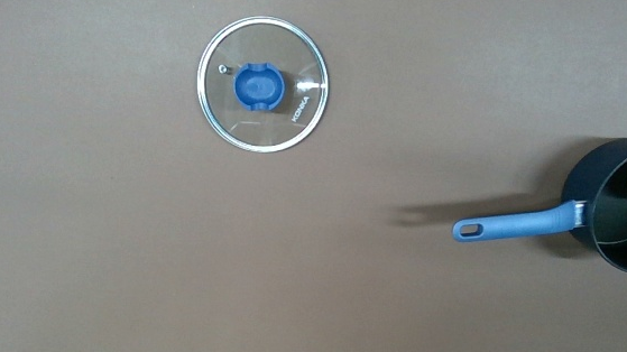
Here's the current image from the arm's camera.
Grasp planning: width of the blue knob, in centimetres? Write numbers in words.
Six centimetres.
